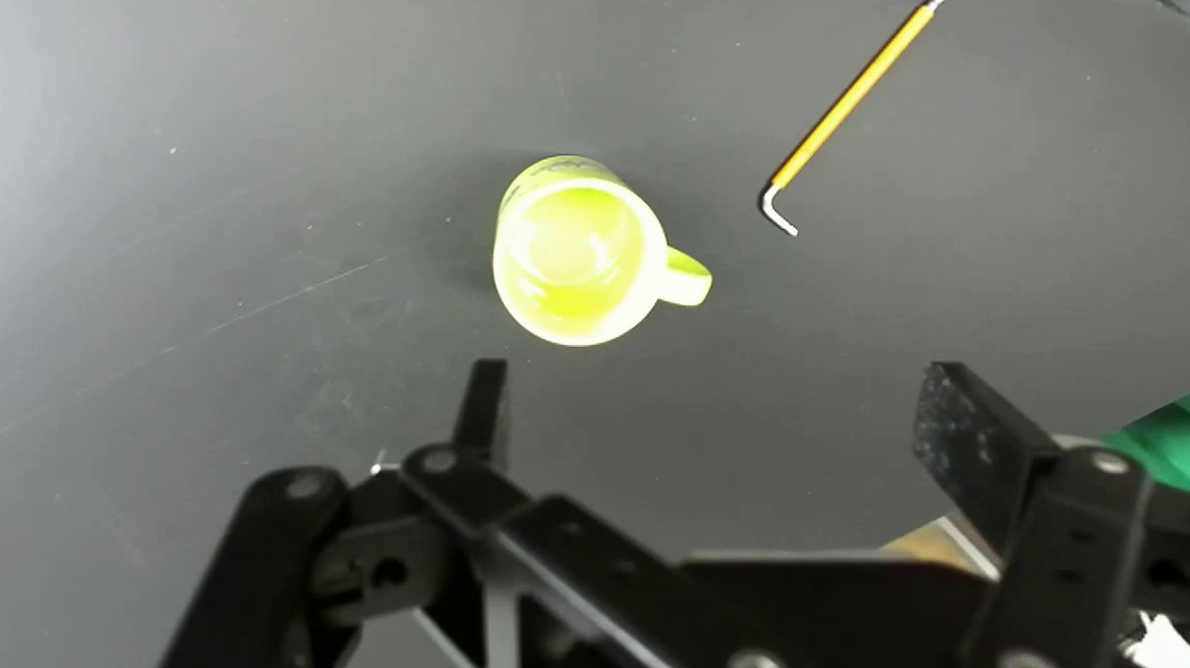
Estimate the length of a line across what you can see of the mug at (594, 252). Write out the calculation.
Physical size ≈ 8.8 cm
Endpoints: (517, 322), (647, 205)
Size in pixels = √((647 − 517)² + (322 − 205)²) = 175 px
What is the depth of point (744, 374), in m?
0.52
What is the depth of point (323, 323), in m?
0.48
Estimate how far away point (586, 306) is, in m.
0.41
